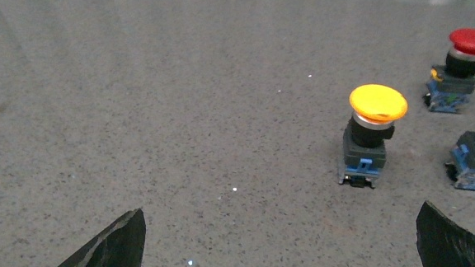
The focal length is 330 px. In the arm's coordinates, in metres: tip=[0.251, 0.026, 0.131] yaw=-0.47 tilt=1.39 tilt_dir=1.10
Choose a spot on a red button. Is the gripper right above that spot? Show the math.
Red button: at (472, 41)
Going straight down, the gripper lands: below the picture
Offset right in the picture ≈ 0.194 m
Offset up in the picture ≈ 0.221 m
Picture right, in the arm's axes = (cos(yaw), sin(yaw)) = (cos(-0.47), sin(-0.47)) = (0.892, -0.453)
Picture up, in the arm's axes = (-sin(yaw), cos(yaw)) = (0.453, 0.892)
Move = offset right * picture right + offset up * picture up = 0.194 * (0.892, -0.453) + 0.221 * (0.453, 0.892) = (0.273, 0.109) m
Goal = tip + move = (0.251, 0.026) + (0.273, 0.109) = (0.524, 0.135) m
Length of the move = sqrt(0.273^2 + 0.109^2) = 0.294 m
Lined up (within 0.02 m)? 0.294 >= 0.02, so no
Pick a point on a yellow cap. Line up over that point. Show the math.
Yellow cap: at (378, 103)
Going straight down, the gripper lands: below the picture
Offset right in the picture ≈ 0.081 m
Offset up in the picture ≈ 0.127 m
Picture right, in the arm's axes = (cos(yaw), sin(yaw)) = (cos(-0.47), sin(-0.47)) = (0.892, -0.453)
Picture up, in the arm's axes = (-sin(yaw), cos(yaw)) = (0.453, 0.892)
Move = offset right * picture right + offset up * picture up = 0.081 * (0.892, -0.453) + 0.127 * (0.453, 0.892) = (0.130, 0.077) m
Goal = tip + move = (0.251, 0.026) + (0.130, 0.077) = (0.381, 0.103) m
Length of the move = sqrt(0.130^2 + 0.077^2) = 0.151 m
Lined up already (within 0.02 m)? 0.151 >= 0.02, so no
